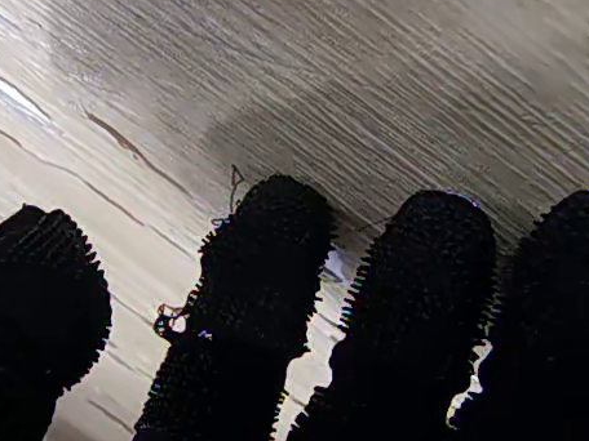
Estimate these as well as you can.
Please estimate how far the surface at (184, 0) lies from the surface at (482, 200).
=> Approx. 4.9cm
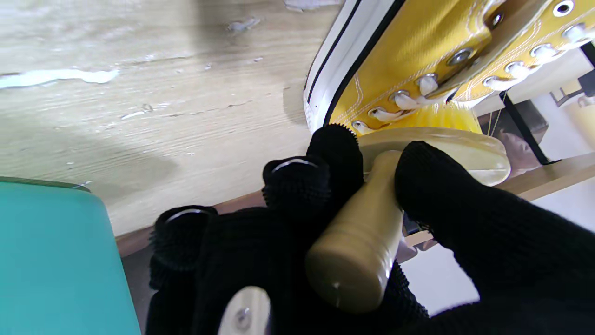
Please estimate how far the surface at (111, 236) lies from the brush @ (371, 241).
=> Approx. 23.6cm
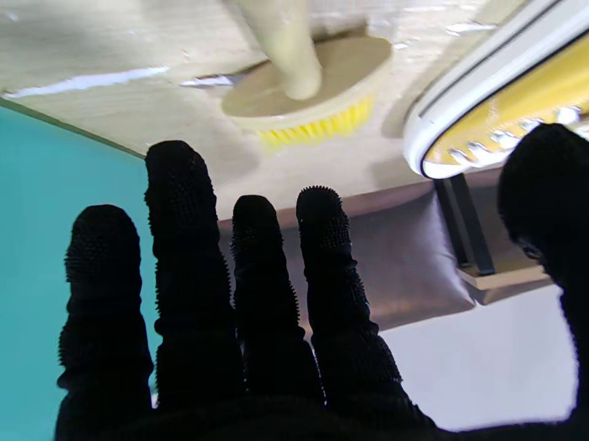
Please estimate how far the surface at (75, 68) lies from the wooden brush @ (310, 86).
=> Approx. 10.1cm
